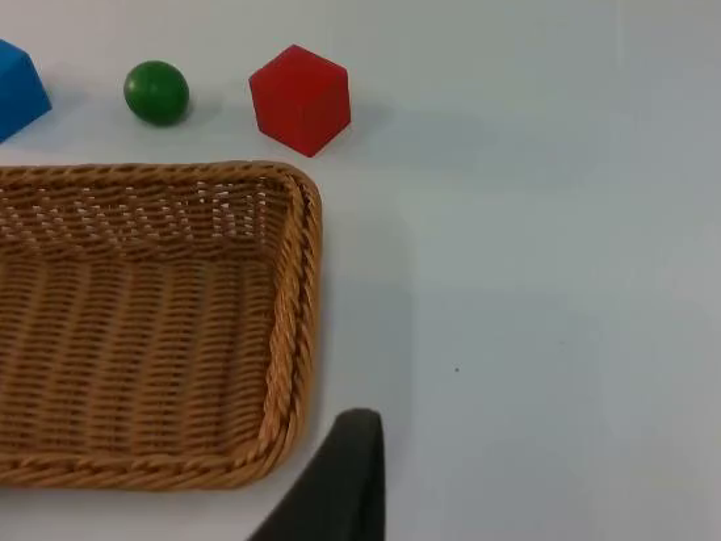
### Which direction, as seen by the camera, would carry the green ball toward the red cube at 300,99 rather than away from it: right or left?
Right

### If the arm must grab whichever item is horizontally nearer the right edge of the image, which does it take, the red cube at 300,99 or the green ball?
The red cube

